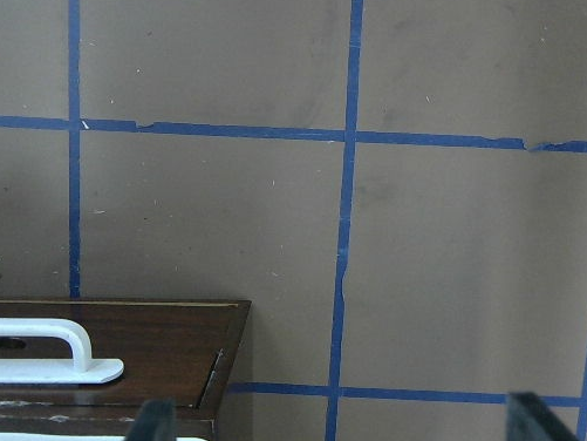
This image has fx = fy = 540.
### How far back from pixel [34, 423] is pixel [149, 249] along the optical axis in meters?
The difference in camera distance, pixel [149, 249] minus pixel [34, 423], is 0.206 m.

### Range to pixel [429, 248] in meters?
The camera is separated from pixel [429, 248] by 0.493 m.

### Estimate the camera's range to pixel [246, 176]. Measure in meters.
The range from the camera to pixel [246, 176] is 0.484 m.

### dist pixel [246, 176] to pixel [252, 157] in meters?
Measured in 3D, the distance from pixel [246, 176] to pixel [252, 157] is 0.018 m.

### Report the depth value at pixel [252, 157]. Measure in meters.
Pixel [252, 157] lies at roughly 0.482 m from the camera.

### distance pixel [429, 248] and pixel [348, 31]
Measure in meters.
Pixel [429, 248] and pixel [348, 31] are 0.204 m apart.

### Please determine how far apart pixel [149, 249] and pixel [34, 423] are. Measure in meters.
A string stretched from pixel [149, 249] to pixel [34, 423] would measure 0.222 m.

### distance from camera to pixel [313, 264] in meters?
From the lens, pixel [313, 264] is about 0.497 m away.

